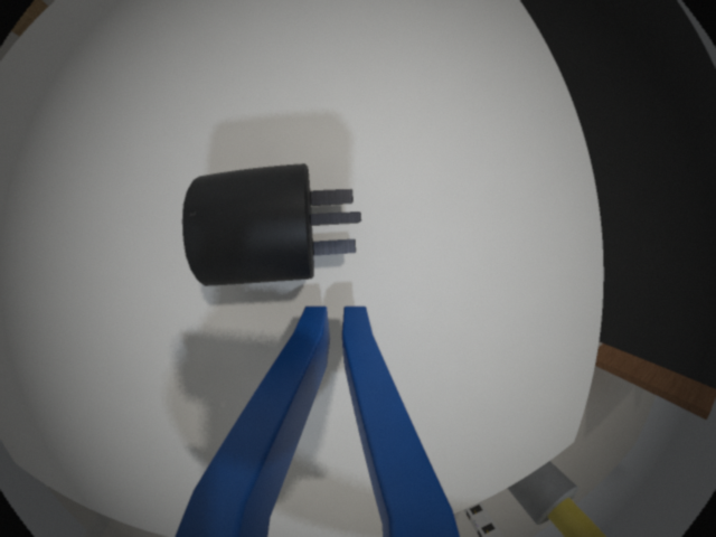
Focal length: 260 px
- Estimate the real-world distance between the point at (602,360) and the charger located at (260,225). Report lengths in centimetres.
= 191.5
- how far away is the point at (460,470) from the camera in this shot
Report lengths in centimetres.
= 16.0
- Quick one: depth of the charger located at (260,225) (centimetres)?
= 7.8
